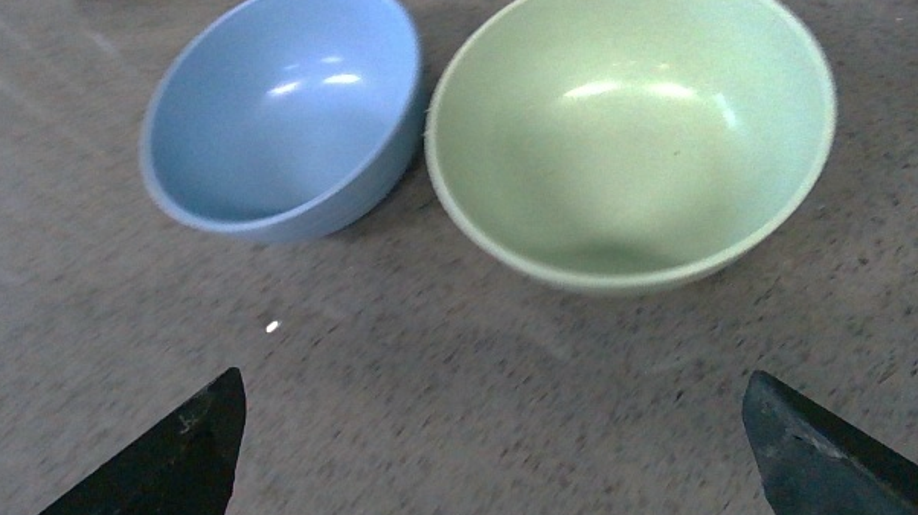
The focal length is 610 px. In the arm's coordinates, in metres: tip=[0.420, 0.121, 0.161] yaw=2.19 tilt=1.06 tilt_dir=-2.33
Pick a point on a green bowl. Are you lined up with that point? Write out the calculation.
Green bowl: at (632, 124)
Where the gripper would land if lowered straight down: (572, 491)
Offset right in the picture ≈ 0.041 m
Offset up in the picture ≈ 0.147 m
Picture right, in the arm's axes = (cos(yaw), sin(yaw)) = (cos(2.19), sin(2.19)) = (-0.580, 0.814)
Picture up, in the arm's axes = (-sin(yaw), cos(yaw)) = (-0.814, -0.580)
Move = offset right × picture right + offset up × picture up = 0.041 × (-0.580, 0.814) + 0.147 × (-0.814, -0.580) = (-0.143, -0.052) m
Goal = tip + move = (0.420, 0.121) + (-0.143, -0.052) = (0.277, 0.069) m
Length of the move = √((-0.143)² + (-0.052)²) = 0.152 m
Lined up (within 0.02 m)? 0.152 ≥ 0.02, so no
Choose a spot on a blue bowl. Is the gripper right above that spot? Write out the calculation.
Blue bowl: at (282, 128)
Where the gripper would land if lowered straight down: (572, 491)
Offset right in the picture ≈ -0.129 m
Offset up in the picture ≈ 0.178 m
Picture right, in the arm's axes = (cos(yaw), sin(yaw)) = (cos(2.19), sin(2.19)) = (-0.580, 0.814)
Picture up, in the arm's axes = (-sin(yaw), cos(yaw)) = (-0.814, -0.580)
Move = offset right × picture right + offset up × picture up = -0.129 × (-0.580, 0.814) + 0.178 × (-0.814, -0.580) = (-0.070, -0.208) m
Goal = tip + move = (0.420, 0.121) + (-0.070, -0.208) = (0.350, -0.087) m
Length of the move = √((-0.070)² + (-0.208)²) = 0.219 m
Lined up (within 0.02 m)? 0.219 ≥ 0.02, so no
